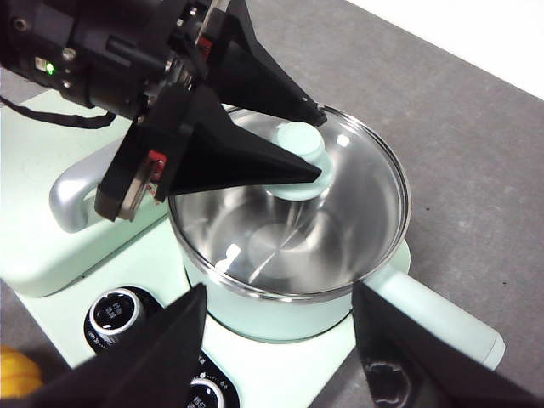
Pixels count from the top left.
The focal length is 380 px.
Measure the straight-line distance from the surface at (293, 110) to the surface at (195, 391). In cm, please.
It's about 18.9 centimetres.
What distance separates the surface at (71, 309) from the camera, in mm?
Roughly 282 millimetres.
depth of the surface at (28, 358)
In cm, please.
That's 28.4 centimetres.
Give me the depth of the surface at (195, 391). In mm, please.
Roughly 241 millimetres.
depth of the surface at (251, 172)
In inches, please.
I'd say 7.5 inches.
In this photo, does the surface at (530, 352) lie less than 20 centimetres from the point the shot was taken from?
no
